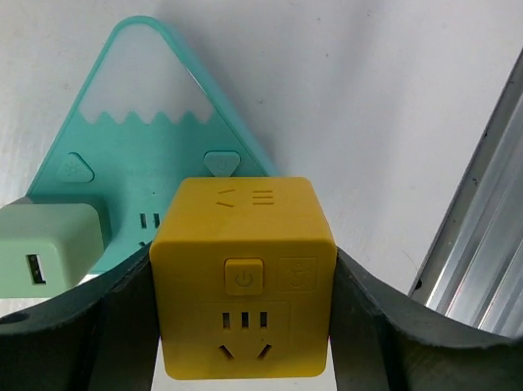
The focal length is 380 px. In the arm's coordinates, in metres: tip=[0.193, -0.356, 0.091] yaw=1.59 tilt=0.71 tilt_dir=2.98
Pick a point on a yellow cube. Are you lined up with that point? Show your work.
Yellow cube: at (247, 224)
Where the gripper would land if it went straight down: (249, 252)
Offset right in the image ≈ -0.003 m
Offset up in the image ≈ 0.017 m
Image right, in the arm's axes = (cos(yaw), sin(yaw)) = (cos(1.59), sin(1.59)) = (-0.019, 1.000)
Image up, in the arm's axes = (-sin(yaw), cos(yaw)) = (-1.000, -0.019)
Move = offset right × image right + offset up × image up = -0.003 × (-0.019, 1.000) + 0.017 × (-1.000, -0.019) = (-0.017, -0.003) m
New position = tip + move = (0.193, -0.356) + (-0.017, -0.003) = (0.176, -0.359) m
Distance to move = √((-0.017)² + (-0.003)²) = 0.017 m
Lined up (within 0.02 m)? 0.017 < 0.02, so yes
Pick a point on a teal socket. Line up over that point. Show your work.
Teal socket: at (149, 136)
Where the gripper would land if it went straight down: (249, 252)
Offset right in the image ≈ -0.040 m
Offset up in the image ≈ 0.045 m
Image right, in the arm's axes = (cos(yaw), sin(yaw)) = (cos(1.59), sin(1.59)) = (-0.019, 1.000)
Image up, in the arm's axes = (-sin(yaw), cos(yaw)) = (-1.000, -0.019)
Move = offset right × image right + offset up × image up = -0.040 × (-0.019, 1.000) + 0.045 × (-1.000, -0.019) = (-0.044, -0.041) m
New position = tip + move = (0.193, -0.356) + (-0.044, -0.041) = (0.149, -0.397) m
Distance to move = √((-0.044)² + (-0.041)²) = 0.060 m
Lined up before moving (within 0.02 m)? 0.060 ≥ 0.02, so no
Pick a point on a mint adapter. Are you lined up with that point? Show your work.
Mint adapter: at (26, 248)
Where the gripper would land if it went straight down: (249, 252)
Offset right in the image ≈ -0.080 m
Offset up in the image ≈ 0.005 m
Image right, in the arm's axes = (cos(yaw), sin(yaw)) = (cos(1.59), sin(1.59)) = (-0.019, 1.000)
Image up, in the arm's axes = (-sin(yaw), cos(yaw)) = (-1.000, -0.019)
Move = offset right × image right + offset up × image up = -0.080 × (-0.019, 1.000) + 0.005 × (-1.000, -0.019) = (-0.003, -0.080) m
New position = tip + move = (0.193, -0.356) + (-0.003, -0.080) = (0.190, -0.436) m
Distance to move = √((-0.003)² + (-0.080)²) = 0.080 m
Lined up (within 0.02 m)? 0.080 ≥ 0.02, so no
